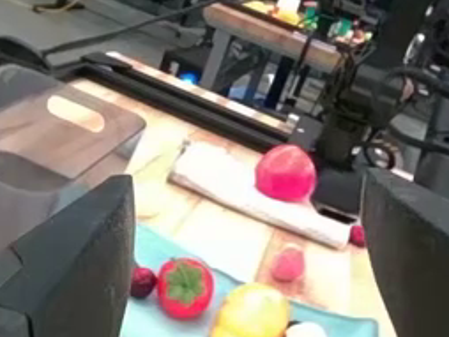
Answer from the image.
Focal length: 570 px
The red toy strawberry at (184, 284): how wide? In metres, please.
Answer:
0.036
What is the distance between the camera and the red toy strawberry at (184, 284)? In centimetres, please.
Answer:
37.4
